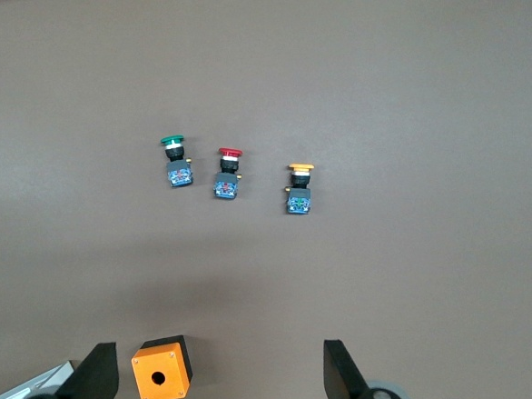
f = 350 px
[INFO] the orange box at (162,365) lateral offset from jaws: 113 mm to the left.
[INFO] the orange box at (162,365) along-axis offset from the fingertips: 362 mm.
